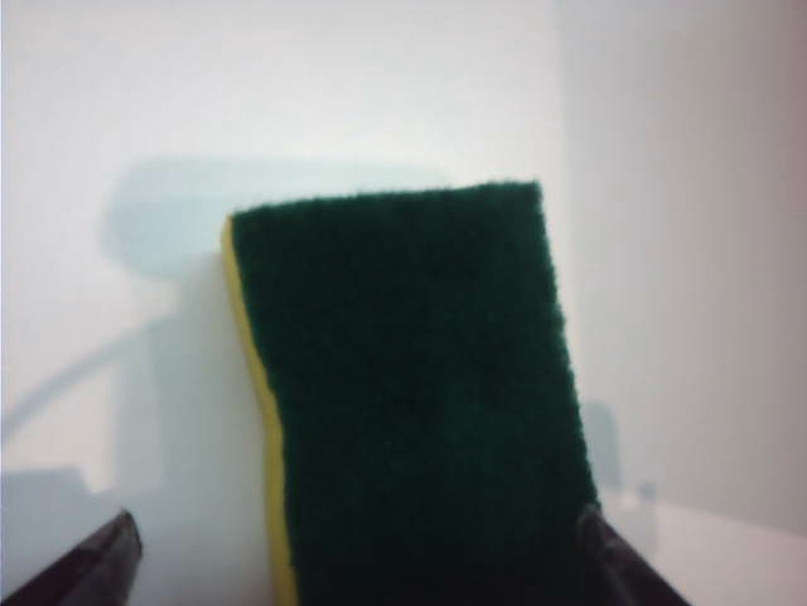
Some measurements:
* **measured fingertip distance to the sponge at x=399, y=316:** 0.041 m
